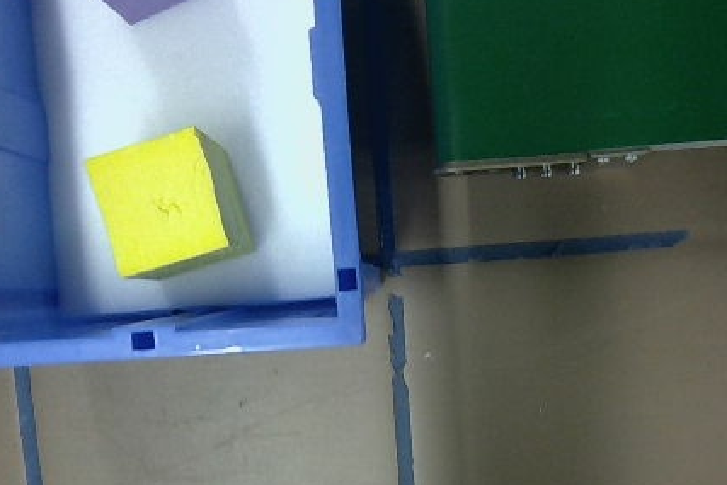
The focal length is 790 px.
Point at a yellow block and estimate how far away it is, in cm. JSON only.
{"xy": [169, 199], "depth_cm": 40.6}
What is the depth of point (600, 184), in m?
0.452
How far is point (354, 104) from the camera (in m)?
0.447
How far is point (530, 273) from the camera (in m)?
0.459
